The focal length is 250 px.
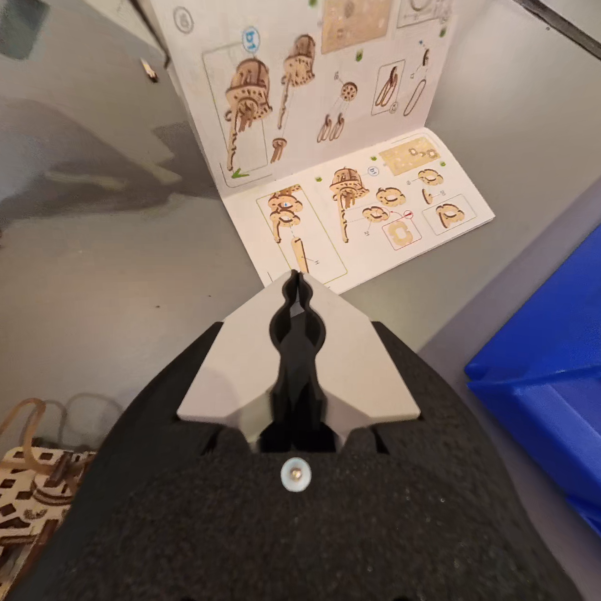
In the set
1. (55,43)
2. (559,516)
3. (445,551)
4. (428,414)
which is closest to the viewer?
(445,551)

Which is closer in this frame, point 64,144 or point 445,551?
point 445,551

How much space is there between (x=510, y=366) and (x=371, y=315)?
68 mm

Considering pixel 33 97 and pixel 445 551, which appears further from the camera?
pixel 33 97

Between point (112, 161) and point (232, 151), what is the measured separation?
8.7 cm

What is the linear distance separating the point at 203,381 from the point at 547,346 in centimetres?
13.1

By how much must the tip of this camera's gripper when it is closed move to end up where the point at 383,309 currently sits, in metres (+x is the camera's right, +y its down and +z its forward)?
(0.052, 0.021, 0.002)

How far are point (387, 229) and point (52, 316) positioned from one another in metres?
0.20

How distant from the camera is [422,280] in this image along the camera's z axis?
162 millimetres

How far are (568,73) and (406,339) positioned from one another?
29.7 cm

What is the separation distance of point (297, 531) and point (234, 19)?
0.552 ft

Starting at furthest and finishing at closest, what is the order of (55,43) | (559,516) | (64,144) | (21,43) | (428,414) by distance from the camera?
(55,43) → (64,144) → (559,516) → (21,43) → (428,414)

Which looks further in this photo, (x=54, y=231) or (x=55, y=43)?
(x=55, y=43)

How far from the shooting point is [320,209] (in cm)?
16.6

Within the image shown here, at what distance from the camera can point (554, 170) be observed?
7.66 inches

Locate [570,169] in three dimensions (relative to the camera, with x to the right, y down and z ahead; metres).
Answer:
(0.210, -0.102, 0.196)

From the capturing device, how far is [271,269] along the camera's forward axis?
0.503ft

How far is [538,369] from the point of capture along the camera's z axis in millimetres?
92

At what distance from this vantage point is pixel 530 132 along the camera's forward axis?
0.20 meters

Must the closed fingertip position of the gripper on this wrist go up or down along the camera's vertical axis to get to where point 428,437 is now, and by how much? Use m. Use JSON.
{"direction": "down", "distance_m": 0.047}

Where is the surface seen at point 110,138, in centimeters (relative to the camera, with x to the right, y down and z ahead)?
(-12.7, -10.9, 16.9)

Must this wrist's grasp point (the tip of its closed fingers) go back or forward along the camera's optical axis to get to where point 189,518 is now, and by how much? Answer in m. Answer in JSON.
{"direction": "back", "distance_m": 0.108}

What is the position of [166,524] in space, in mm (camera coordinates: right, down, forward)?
(-23, 38, 43)

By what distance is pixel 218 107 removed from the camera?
123mm

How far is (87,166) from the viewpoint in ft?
0.53

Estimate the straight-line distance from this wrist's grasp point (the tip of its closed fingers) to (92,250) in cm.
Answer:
12.2

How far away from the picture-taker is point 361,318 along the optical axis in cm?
9.8
